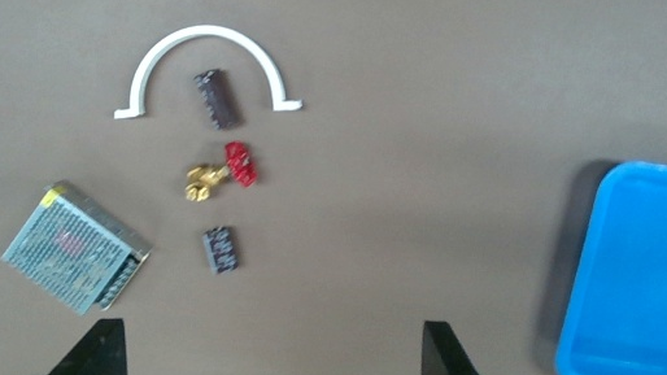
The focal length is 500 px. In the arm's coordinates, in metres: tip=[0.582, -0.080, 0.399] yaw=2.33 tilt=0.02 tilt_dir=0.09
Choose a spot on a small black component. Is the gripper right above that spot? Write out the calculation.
Small black component: at (213, 82)
Spot straight below the gripper: (301, 175)
Gap right in the image ≈ -0.091 m
Gap up in the image ≈ 0.104 m
Image right, in the arm's axes = (cos(yaw), sin(yaw)) = (cos(2.33), sin(2.33)) = (-0.688, 0.725)
Image up, in the arm's axes = (-sin(yaw), cos(yaw)) = (-0.725, -0.688)
Move = gap right × image right + gap up × image up = -0.091 × (-0.688, 0.725) + 0.104 × (-0.725, -0.688) = (-0.013, -0.138) m
Goal = tip + move = (0.582, -0.080) + (-0.013, -0.138) = (0.569, -0.218) m
Distance to move = √((-0.013)² + (-0.138)²) = 0.139 m
Lined up (within 0.02 m)? 0.139 ≥ 0.02, so no
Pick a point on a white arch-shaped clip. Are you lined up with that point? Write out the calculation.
White arch-shaped clip: at (282, 104)
Spot straight below the gripper: (301, 175)
Gap right in the image ≈ -0.018 m
Gap up in the image ≈ 0.079 m
Image right, in the arm's axes = (cos(yaw), sin(yaw)) = (cos(2.33), sin(2.33)) = (-0.688, 0.725)
Image up, in the arm's axes = (-sin(yaw), cos(yaw)) = (-0.725, -0.688)
Move = gap right × image right + gap up × image up = -0.018 × (-0.688, 0.725) + 0.079 × (-0.725, -0.688) = (-0.045, -0.067) m
Goal = tip + move = (0.582, -0.080) + (-0.045, -0.067) = (0.537, -0.147) m
Distance to move = √((-0.045)² + (-0.067)²) = 0.081 m
Lined up (within 0.02 m)? 0.081 ≥ 0.02, so no
